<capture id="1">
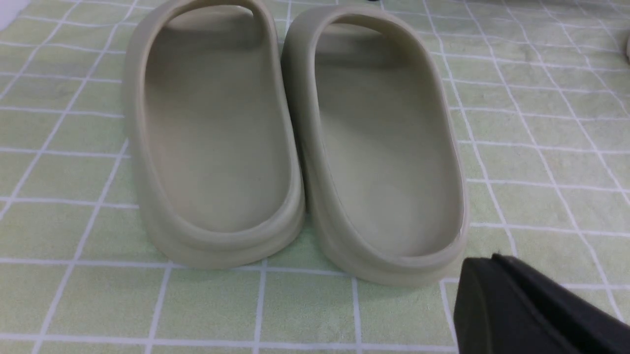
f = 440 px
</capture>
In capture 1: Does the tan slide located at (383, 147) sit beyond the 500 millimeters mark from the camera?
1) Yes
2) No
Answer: 2) No
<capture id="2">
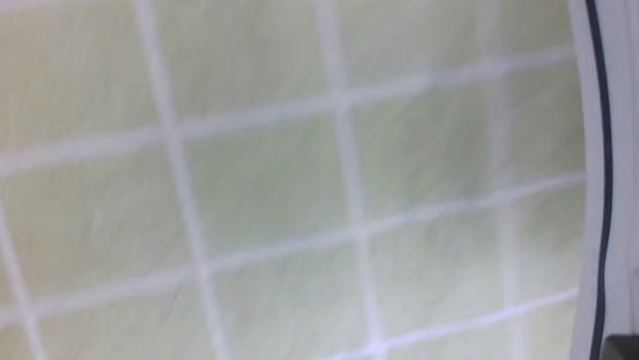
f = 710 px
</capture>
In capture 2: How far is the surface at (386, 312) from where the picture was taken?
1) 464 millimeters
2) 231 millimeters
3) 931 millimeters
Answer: 2) 231 millimeters
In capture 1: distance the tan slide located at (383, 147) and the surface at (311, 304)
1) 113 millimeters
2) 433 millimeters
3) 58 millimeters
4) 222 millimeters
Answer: 1) 113 millimeters
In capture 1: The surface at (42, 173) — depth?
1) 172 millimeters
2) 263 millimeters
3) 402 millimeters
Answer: 2) 263 millimeters
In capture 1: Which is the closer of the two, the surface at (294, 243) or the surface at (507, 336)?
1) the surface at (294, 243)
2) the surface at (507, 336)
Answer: 2) the surface at (507, 336)
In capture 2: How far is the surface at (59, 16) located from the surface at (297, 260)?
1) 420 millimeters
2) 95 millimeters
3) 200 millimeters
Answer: 2) 95 millimeters
